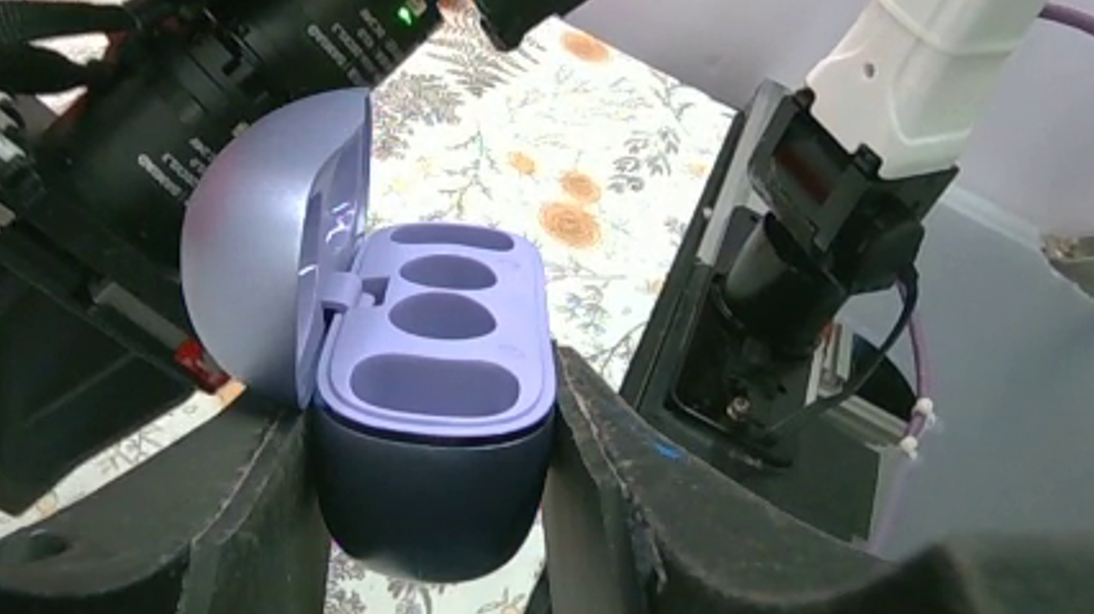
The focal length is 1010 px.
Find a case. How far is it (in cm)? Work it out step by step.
Location: (407, 335)
Edges: (254, 124), (527, 531)
Size in the image = √((527 - 254)² + (531 - 124)²) = 490 px
Actual size ≈ 5.5 cm
Distance from the camera = focal length × actual size / size in the image = 1010 × 5.5 / 490 = 11.3 cm
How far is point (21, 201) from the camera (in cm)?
23.9
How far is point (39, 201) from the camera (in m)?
0.241
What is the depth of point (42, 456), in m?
0.303
